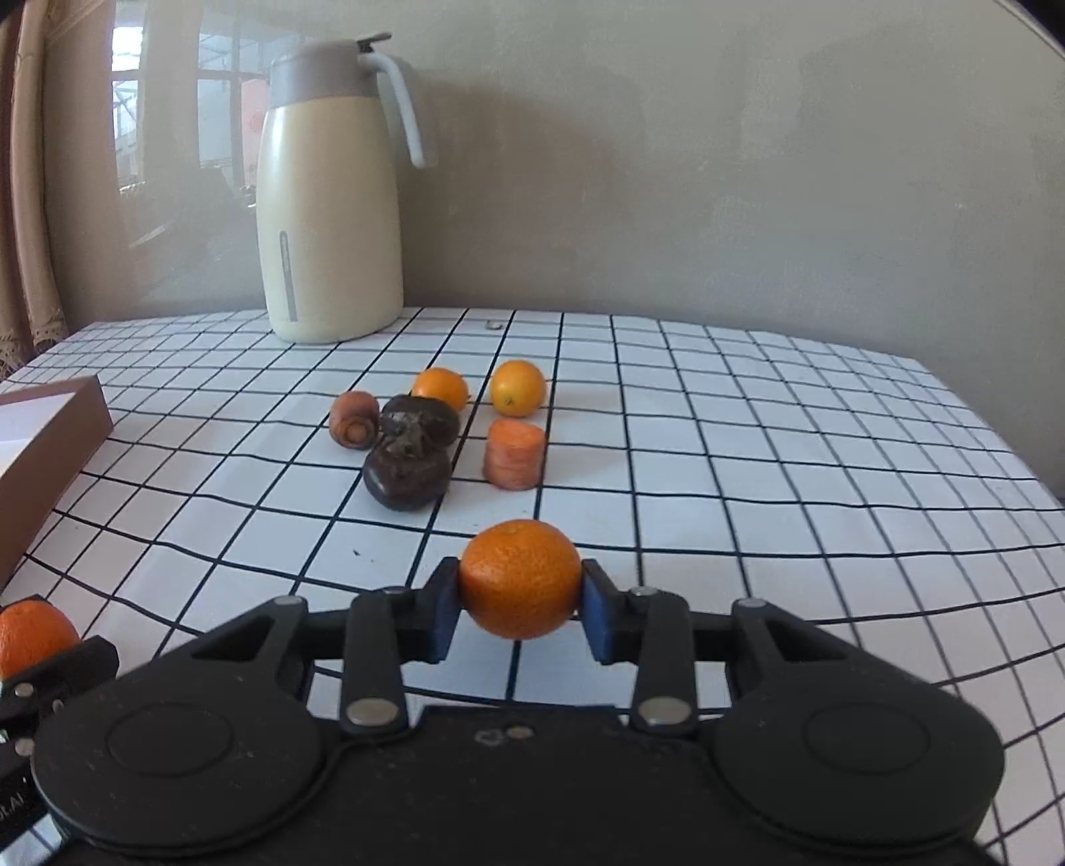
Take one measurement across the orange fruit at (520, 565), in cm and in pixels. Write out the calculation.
Actual size ≈ 3.3 cm
Endpoints: (520, 519), (520, 639)
Apparent size = 639 - 519 = 120 px
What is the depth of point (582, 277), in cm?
48.0
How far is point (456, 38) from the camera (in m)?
0.358
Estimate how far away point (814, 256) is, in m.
0.428
